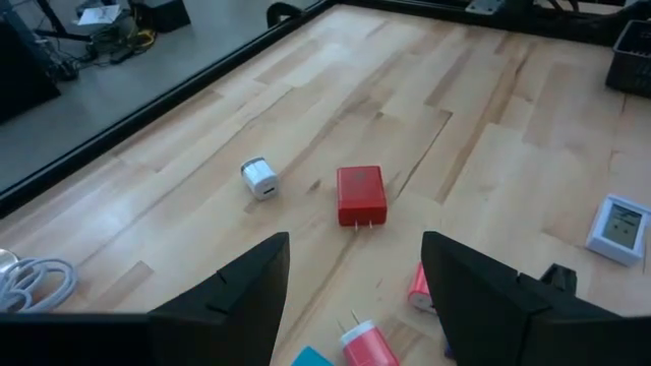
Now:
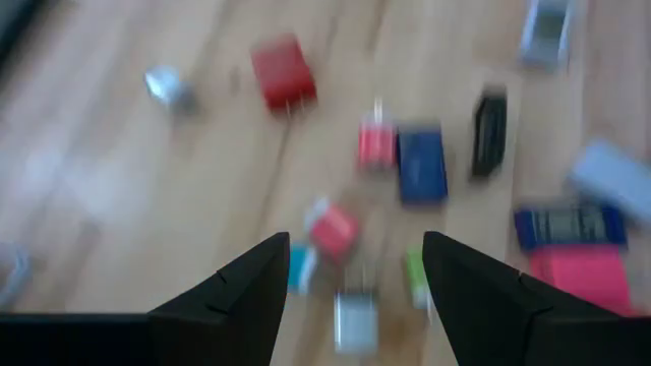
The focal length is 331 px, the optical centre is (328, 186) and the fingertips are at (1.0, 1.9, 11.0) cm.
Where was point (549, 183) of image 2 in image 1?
out of view
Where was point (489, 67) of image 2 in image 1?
[556, 246]
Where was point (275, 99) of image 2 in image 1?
[347, 213]
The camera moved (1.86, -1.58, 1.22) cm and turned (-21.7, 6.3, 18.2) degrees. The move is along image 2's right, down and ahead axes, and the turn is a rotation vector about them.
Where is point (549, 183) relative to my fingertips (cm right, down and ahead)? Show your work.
Same point in image 1: out of view, so can't triangulate
Estimated depth ~ 24.5 cm
Right of the camera ~ 16.6 cm
Down from the camera ~ -0.2 cm
From the fingertips = (right, down, depth) - fingertips = (16.6, -0.2, 24.5) - (1.0, 1.9, 11.0) = (15.6, -2.1, 13.5) cm
Is that point where the fingertips would close? no
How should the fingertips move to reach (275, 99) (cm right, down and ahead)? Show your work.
Same point in image 1: (347, 213)
Lens distortion: small
Without the rotation = (347, 213) rotated by (21.7, -6.3, -18.2) degrees = (298, 85)
Disparity in x = 298 - 275 = 23 px
Pixels from centre = 298 - 328 = -30 px
Depth = (focal length * move right - pixels from centre * move ahead) / disparity = (331 * 1.86 - (-30) * 1.22) / 23 = (615.66 - (-36.6)) / 23 = 652.26 / 23 = 28.4 cm
Right of the camera = (x - centre x) * depth / focal length = (275 - 328) * 28.4 / 331 = -4.5 cm
Down from the camera = (y - centre y) * depth / focal length = (99 - 186) * 28.4 / 331 = -7.5 cm
From the fingertips = (right, down, depth) - fingertips = (-4.5, -7.5, 28.4) - (1.0, 1.9, 11.0) = (-5.5, -9.4, 17.4) cm
Is that point where the fingertips would close? no
